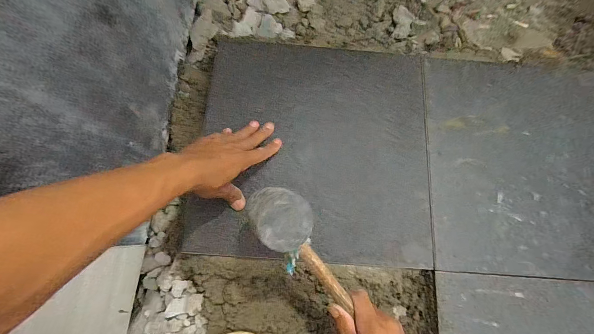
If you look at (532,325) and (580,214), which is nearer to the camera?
(532,325)

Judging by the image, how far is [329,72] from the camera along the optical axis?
472mm

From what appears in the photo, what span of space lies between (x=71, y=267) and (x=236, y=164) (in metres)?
0.201

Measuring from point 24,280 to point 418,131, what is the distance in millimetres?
505

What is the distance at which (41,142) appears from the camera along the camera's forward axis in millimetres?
238

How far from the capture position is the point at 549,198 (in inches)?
16.74

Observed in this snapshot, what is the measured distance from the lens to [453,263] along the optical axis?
15.70 inches

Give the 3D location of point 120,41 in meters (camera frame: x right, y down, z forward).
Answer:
(-0.234, -0.167, 0.332)

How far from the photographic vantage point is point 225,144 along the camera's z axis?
0.359 m

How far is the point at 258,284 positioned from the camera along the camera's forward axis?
41.8cm

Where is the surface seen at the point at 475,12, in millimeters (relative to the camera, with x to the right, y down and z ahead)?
(430, -372, 603)

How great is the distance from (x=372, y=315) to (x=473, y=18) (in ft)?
2.295

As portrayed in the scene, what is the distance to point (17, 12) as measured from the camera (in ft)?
0.687

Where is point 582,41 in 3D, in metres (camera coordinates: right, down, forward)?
(0.670, -0.294, 0.588)

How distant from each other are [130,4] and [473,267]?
0.644 metres

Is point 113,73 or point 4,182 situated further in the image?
point 113,73

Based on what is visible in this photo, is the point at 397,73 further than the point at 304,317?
Yes

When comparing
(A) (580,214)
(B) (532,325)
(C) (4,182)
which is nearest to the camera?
(C) (4,182)

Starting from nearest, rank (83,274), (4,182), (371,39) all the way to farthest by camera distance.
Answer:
1. (4,182)
2. (83,274)
3. (371,39)

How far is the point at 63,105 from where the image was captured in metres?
0.257

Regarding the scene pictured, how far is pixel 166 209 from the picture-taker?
0.461 metres

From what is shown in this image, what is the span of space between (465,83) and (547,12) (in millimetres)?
414

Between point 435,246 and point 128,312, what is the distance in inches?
19.49
